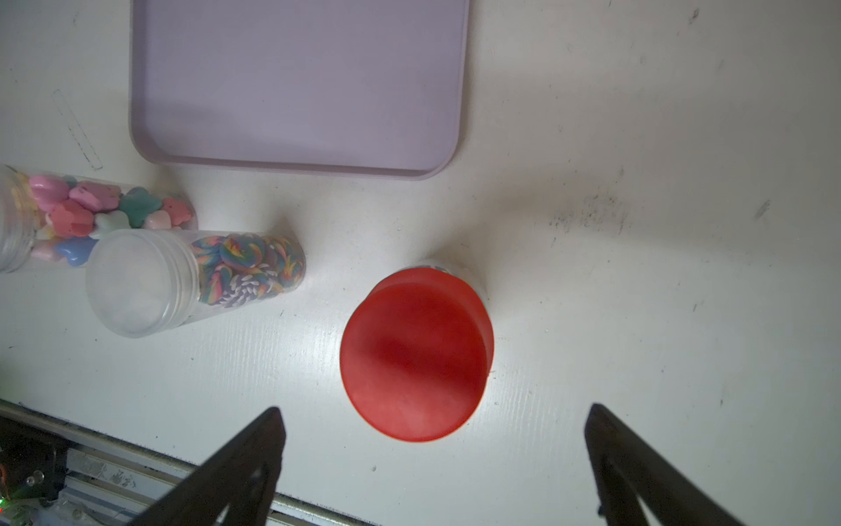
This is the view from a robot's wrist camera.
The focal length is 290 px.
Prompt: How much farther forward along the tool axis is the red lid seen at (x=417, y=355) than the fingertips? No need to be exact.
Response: 0.03m

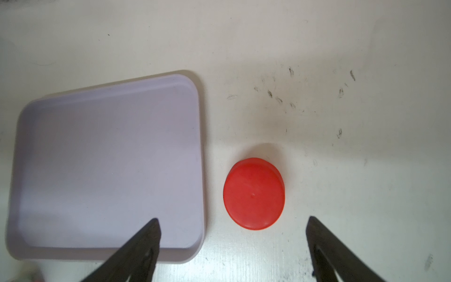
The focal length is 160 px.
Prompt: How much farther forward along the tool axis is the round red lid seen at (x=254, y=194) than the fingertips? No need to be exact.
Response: 0.06m

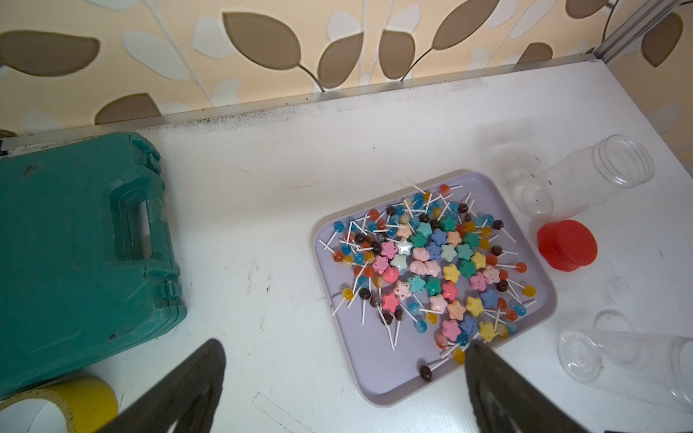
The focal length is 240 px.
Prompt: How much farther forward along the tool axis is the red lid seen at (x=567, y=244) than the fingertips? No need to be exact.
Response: 0.24m

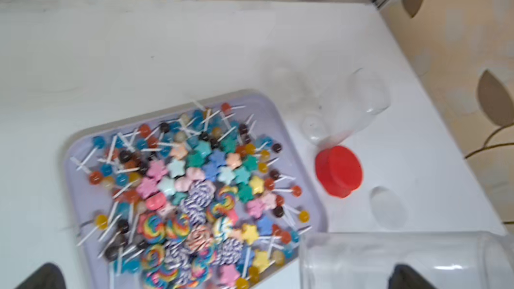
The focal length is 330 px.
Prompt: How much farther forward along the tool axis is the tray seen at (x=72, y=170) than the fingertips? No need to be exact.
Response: 0.23m

